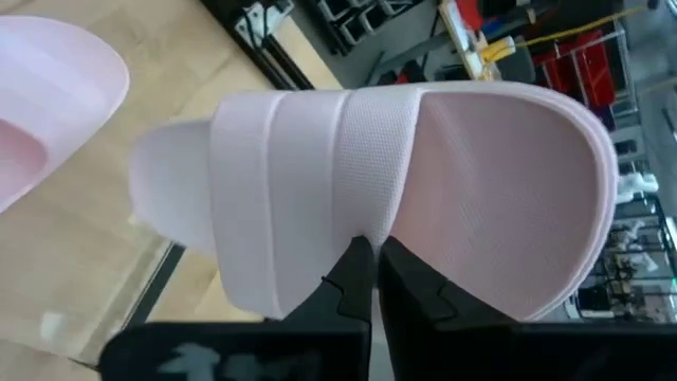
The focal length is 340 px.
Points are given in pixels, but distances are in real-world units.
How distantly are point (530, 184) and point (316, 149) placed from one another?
7.6cm

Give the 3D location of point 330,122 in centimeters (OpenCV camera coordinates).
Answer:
(-0.3, -2.4, 11.7)

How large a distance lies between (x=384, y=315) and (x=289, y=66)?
732mm

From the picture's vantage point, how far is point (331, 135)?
0.116m

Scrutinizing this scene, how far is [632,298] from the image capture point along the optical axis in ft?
13.207

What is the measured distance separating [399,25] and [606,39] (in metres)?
2.434

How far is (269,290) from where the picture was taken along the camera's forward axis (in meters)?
0.143

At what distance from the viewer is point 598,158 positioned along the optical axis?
104 mm

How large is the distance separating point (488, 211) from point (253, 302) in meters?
0.104

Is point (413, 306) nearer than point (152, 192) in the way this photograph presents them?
Yes

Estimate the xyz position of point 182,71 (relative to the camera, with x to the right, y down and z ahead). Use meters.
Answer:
(-0.249, -0.192, 0.538)

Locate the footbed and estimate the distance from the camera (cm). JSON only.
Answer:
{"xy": [497, 191], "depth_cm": 12.7}

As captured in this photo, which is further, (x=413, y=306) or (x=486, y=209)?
(x=486, y=209)

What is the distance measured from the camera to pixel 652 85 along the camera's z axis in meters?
3.687

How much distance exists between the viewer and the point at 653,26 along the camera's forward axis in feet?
11.699

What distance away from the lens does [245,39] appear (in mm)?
645

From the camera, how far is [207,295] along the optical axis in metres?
0.485

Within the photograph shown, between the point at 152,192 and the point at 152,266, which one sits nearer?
the point at 152,192
